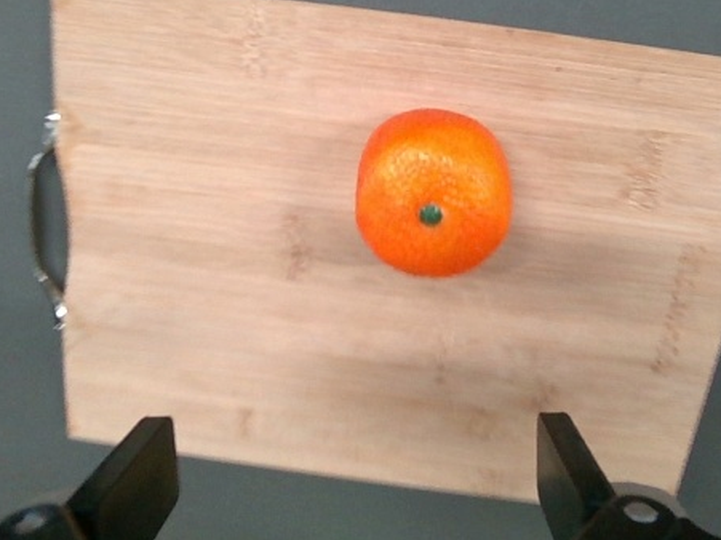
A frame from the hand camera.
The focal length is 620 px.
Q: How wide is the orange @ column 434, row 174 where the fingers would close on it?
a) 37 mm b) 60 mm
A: b)
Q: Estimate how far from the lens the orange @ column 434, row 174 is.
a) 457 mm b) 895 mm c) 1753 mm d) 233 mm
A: d)
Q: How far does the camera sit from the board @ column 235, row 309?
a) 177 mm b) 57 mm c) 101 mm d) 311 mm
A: d)
